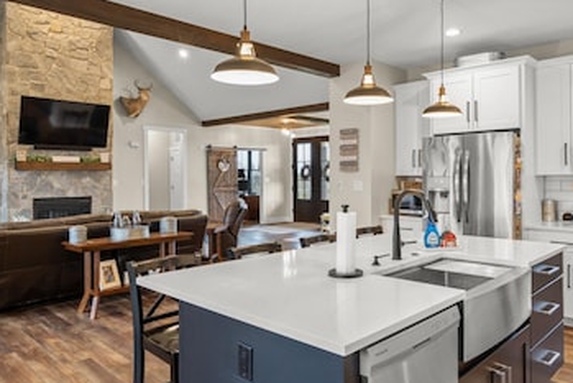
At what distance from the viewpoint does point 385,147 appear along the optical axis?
18.0ft

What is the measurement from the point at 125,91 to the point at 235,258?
780 centimetres

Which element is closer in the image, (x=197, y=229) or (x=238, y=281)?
(x=238, y=281)

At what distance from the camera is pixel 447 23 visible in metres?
4.05

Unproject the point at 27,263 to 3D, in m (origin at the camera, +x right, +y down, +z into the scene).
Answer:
(-2.45, 0.68, 4.78)

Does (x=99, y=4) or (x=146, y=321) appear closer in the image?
(x=146, y=321)

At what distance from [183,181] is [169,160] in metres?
0.70

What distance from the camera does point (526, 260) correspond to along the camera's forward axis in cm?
245

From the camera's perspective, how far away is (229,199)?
12.2m

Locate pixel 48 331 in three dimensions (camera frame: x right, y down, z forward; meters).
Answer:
(-1.98, 1.17, 4.23)

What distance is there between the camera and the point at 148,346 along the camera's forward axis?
7.61 ft

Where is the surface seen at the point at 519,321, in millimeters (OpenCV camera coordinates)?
(1172, 648, 2325)

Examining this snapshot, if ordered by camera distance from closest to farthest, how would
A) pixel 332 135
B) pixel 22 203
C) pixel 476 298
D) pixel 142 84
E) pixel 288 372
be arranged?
pixel 288 372 → pixel 476 298 → pixel 332 135 → pixel 22 203 → pixel 142 84

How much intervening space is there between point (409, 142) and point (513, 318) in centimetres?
338

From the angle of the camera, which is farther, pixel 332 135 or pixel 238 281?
pixel 332 135

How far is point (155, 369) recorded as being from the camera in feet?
11.2

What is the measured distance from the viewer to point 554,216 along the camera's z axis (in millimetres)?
4590

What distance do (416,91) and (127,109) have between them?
627cm

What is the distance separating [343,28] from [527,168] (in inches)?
85.7

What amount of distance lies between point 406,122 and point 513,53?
133cm

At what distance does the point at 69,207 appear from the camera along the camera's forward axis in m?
8.22

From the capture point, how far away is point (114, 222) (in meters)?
5.17

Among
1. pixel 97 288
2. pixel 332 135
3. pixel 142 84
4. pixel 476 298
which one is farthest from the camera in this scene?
pixel 142 84
